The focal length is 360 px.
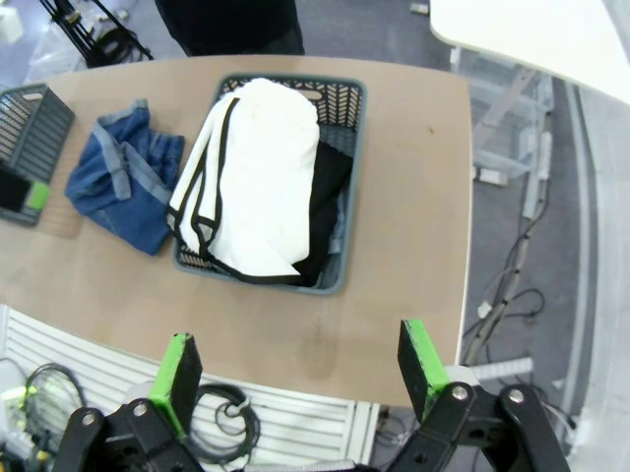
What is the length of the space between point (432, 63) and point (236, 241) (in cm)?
167.0

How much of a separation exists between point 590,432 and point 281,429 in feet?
4.574

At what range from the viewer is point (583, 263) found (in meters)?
1.338

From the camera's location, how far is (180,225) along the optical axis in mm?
426

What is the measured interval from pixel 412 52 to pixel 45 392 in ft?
6.781

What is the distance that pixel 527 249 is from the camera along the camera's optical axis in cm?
139.4

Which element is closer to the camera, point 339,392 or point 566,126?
point 339,392

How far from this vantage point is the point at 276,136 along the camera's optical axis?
430 millimetres

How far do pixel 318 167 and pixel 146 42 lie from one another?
2.020 m

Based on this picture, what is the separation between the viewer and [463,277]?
0.525 meters

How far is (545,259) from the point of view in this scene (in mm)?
1374

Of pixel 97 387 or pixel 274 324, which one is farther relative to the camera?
pixel 97 387

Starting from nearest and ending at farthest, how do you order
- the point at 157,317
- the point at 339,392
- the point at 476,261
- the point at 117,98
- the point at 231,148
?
1. the point at 231,148
2. the point at 339,392
3. the point at 157,317
4. the point at 117,98
5. the point at 476,261

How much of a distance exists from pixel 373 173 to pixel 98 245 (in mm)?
514

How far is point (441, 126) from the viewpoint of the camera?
57.7 centimetres

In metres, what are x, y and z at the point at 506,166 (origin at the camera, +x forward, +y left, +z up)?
(1.378, -0.841, 0.339)

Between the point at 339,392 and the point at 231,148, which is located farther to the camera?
the point at 339,392

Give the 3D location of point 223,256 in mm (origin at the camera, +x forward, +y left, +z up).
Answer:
(418, 108, -14)

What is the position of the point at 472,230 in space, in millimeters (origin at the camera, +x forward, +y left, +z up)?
(1449, -692, 60)

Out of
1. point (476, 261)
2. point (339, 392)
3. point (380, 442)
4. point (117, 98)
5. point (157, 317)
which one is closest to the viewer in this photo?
point (339, 392)

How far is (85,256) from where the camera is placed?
0.584m

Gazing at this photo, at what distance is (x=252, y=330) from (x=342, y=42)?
1.663 meters

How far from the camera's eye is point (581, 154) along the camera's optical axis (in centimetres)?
144.7
